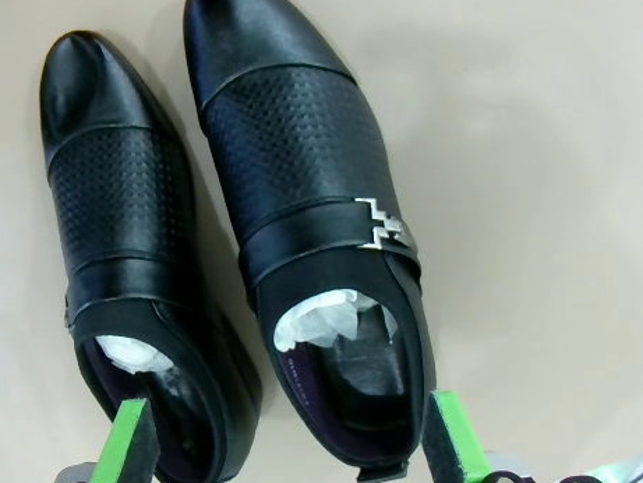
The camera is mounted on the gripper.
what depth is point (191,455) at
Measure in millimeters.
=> The camera is 257mm from point (191,455).
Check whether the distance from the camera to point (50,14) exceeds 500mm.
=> no
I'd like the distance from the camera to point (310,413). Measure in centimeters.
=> Approximately 24.5cm.
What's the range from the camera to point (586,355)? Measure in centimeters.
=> It's 30.5cm away.
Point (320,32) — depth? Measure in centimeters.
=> Estimated at 27.0cm.
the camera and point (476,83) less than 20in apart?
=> yes
